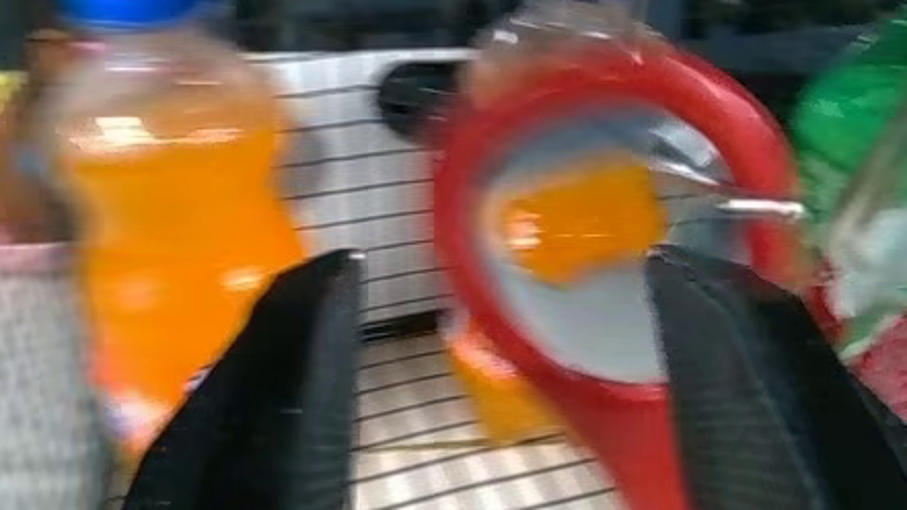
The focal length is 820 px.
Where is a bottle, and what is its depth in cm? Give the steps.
Location: (171, 128)
Edge pixels: (72, 206), (274, 168)
Apparent size = √((274 - 72)² + (206 - 168)²) = 206 px
Actual size ≈ 4.8 cm
Distance from the camera = focal length × actual size / apparent size = 820 × 4.8 / 206 = 19.1 cm
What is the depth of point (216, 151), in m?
0.19
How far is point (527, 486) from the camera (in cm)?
26.4
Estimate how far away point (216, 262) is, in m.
0.20
